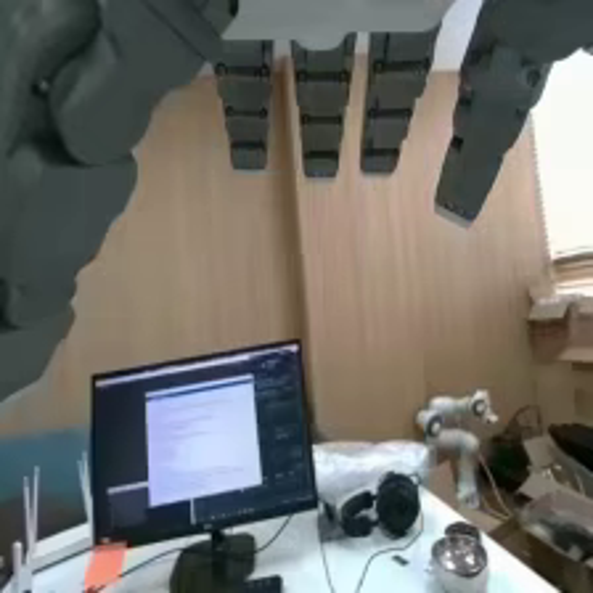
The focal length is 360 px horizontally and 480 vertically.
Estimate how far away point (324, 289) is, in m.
2.649
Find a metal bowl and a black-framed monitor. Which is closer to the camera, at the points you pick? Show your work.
Metal bowl: pixel (459, 562), depth ≈ 73.0 cm
Black-framed monitor: pixel (215, 443), depth ≈ 91.1 cm
Compare the depths: 73.0 < 91.1
Answer: metal bowl
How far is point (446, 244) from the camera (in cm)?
295.6
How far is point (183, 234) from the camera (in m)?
2.582
